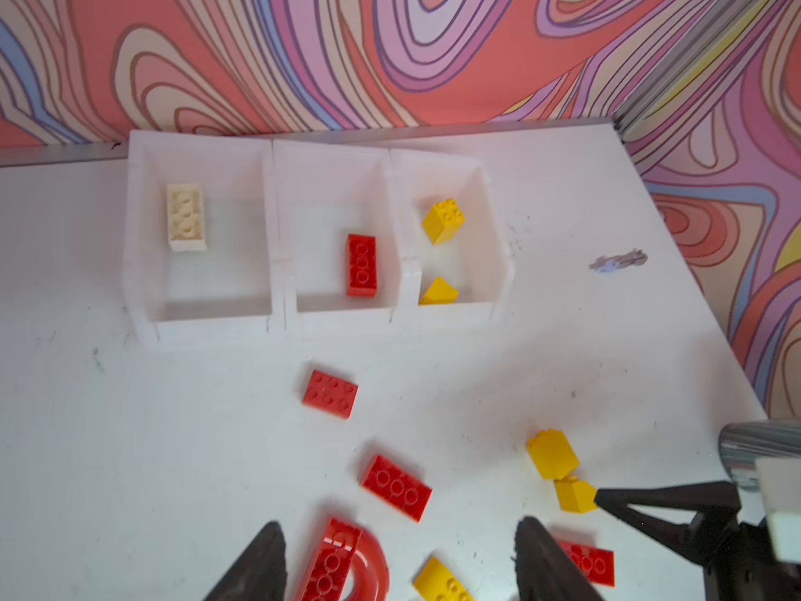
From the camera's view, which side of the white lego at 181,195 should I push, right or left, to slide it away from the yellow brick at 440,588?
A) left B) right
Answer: B
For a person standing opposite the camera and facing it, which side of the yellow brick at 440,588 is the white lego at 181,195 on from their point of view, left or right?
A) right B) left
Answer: A
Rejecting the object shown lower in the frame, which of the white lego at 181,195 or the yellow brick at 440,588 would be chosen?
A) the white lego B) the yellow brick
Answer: A
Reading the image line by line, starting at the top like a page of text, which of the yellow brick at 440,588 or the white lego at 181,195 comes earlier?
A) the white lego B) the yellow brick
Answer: A
